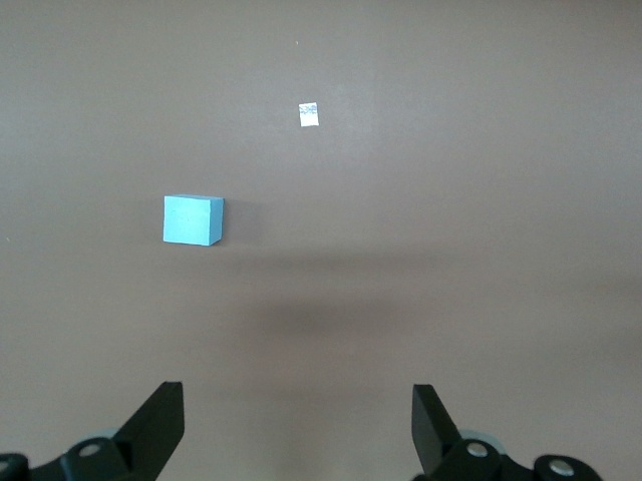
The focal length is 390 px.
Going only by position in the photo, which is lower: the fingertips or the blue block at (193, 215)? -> The fingertips
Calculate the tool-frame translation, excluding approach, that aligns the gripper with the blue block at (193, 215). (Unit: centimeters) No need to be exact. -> Left by 16 centimeters and up by 7 centimeters
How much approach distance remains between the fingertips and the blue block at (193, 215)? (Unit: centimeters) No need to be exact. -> Approx. 34 centimeters
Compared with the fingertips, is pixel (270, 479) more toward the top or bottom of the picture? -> Bottom
